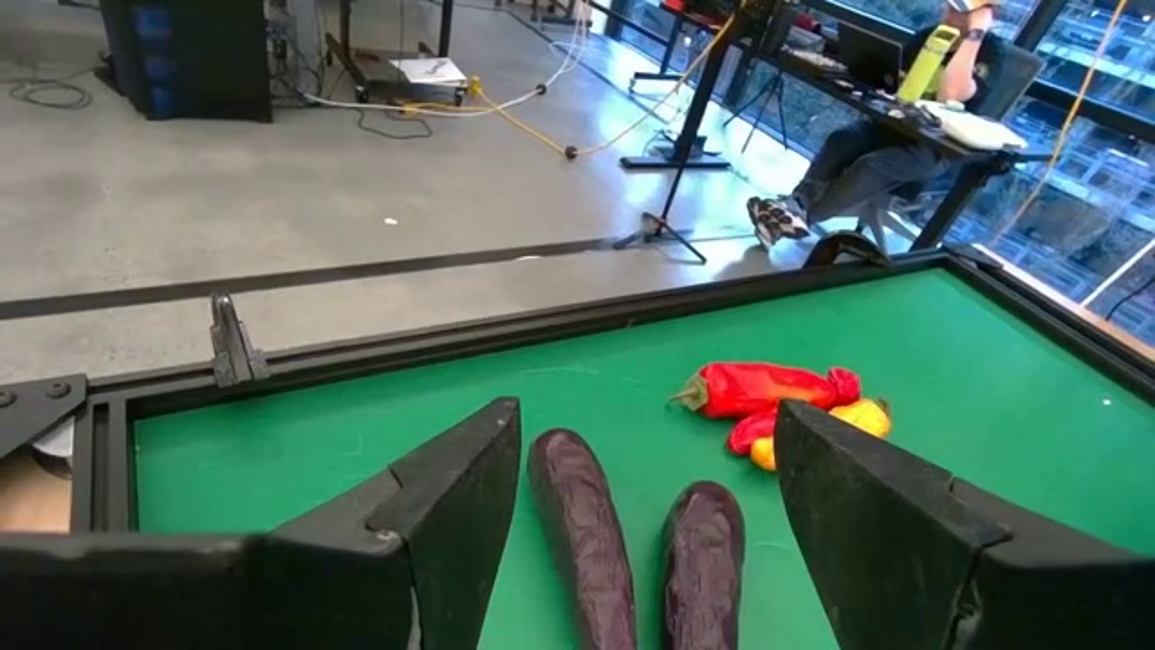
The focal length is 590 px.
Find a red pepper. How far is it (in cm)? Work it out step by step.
Location: (731, 389)
Edges: (683, 390), (859, 390)
Size in the image = 859 - 683 = 176 px
True size ≈ 12.8 cm
Distance from the camera = focal length · true size / size in the image = 590 · 12.8 / 176 = 42.9 cm
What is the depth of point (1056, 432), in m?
0.500
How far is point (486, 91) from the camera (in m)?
2.949
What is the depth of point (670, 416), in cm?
40.5
